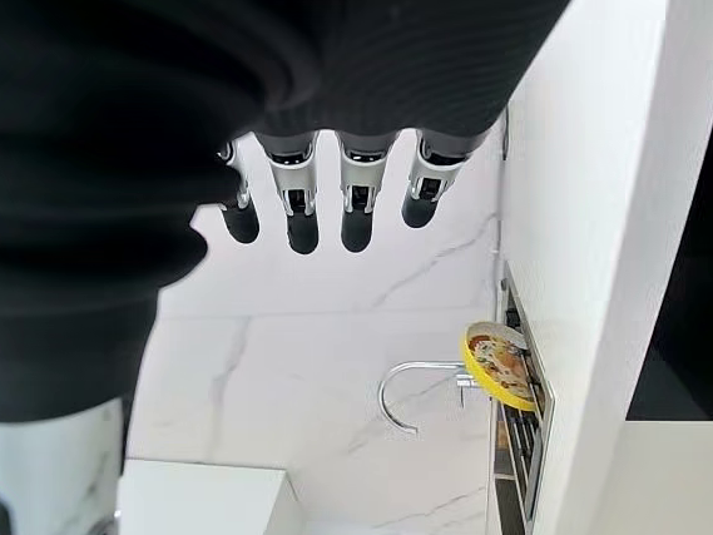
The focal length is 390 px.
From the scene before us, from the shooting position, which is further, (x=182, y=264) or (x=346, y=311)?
(x=346, y=311)

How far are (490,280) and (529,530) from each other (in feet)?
1.647

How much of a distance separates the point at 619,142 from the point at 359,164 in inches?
10.65

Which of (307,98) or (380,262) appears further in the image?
(380,262)

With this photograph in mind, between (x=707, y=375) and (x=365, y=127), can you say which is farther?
(x=707, y=375)

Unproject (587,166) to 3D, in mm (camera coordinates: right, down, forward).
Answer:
(208, -90, 381)

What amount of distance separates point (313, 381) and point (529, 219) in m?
0.803

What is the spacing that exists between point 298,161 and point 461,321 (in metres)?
0.919

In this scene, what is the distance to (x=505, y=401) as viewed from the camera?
616 mm

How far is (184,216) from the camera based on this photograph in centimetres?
6.5

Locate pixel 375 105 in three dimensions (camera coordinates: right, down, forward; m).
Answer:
(0.004, -0.032, 0.081)

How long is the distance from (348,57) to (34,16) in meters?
0.045

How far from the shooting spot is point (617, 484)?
1.550ft

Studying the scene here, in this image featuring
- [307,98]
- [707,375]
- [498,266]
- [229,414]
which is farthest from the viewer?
[229,414]

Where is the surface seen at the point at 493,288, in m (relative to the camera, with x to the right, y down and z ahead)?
(0.318, 0.052, 0.940)

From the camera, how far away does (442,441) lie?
4.063 ft

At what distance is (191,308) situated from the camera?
109.9 cm

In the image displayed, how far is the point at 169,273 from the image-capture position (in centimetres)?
6.3

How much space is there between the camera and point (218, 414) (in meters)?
1.324

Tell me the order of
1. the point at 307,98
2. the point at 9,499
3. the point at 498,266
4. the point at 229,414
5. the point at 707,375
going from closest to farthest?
1. the point at 9,499
2. the point at 307,98
3. the point at 707,375
4. the point at 498,266
5. the point at 229,414

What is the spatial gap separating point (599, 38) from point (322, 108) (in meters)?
0.369

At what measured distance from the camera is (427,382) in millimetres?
1121

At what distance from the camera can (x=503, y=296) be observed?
875mm
